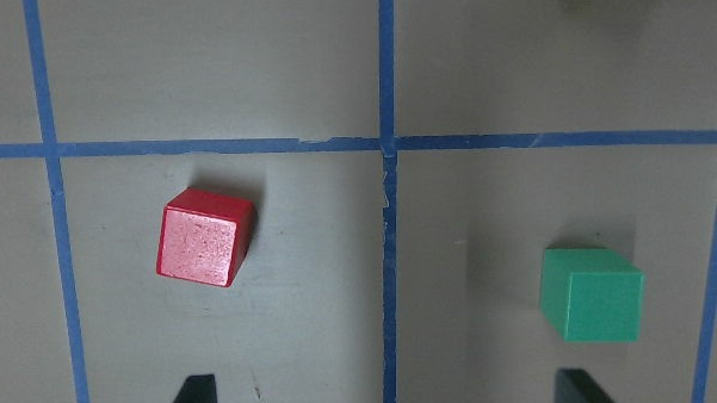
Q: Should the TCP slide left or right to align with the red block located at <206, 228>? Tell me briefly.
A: With the gripper as reference, the red block located at <206, 228> sits to the left.
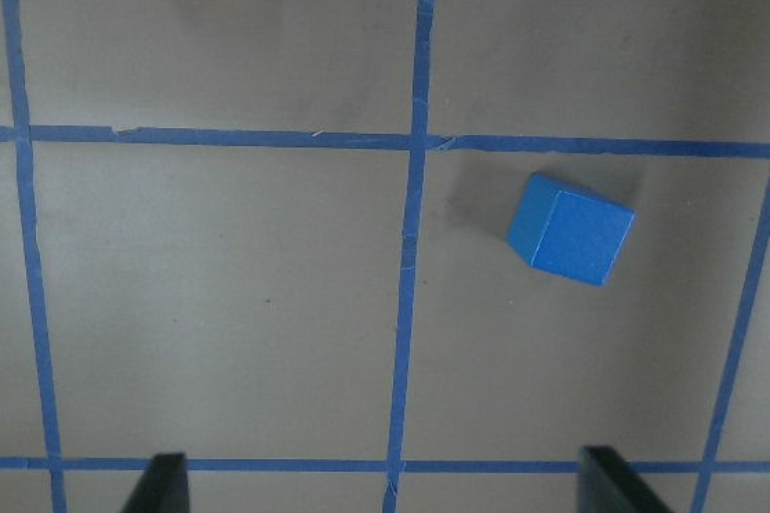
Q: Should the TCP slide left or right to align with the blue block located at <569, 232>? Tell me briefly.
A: With the gripper as reference, the blue block located at <569, 232> sits to the right.
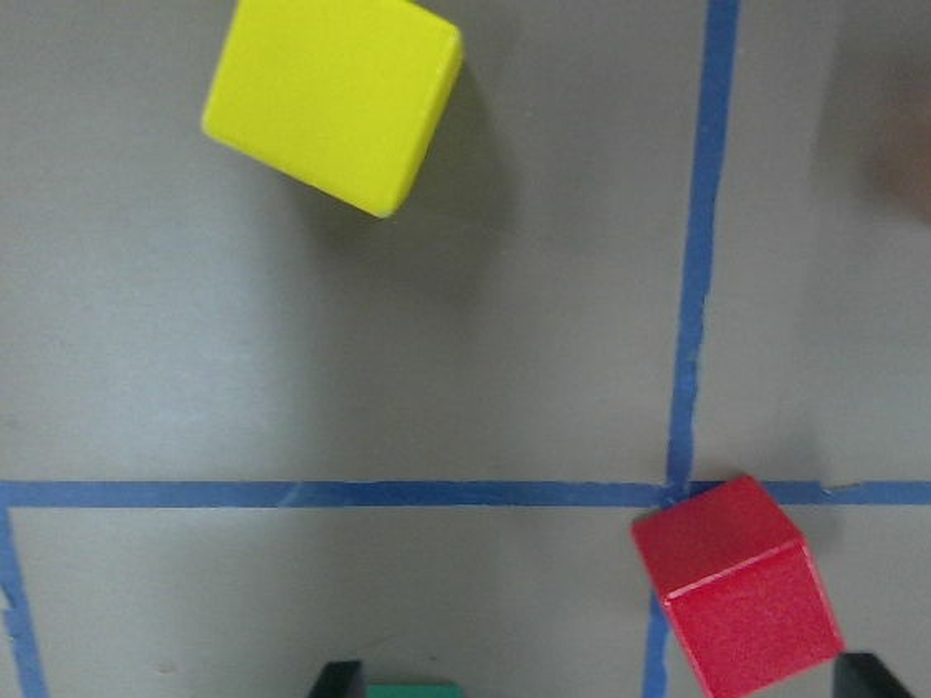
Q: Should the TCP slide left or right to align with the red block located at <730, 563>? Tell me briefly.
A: With the gripper as reference, the red block located at <730, 563> sits to the right.
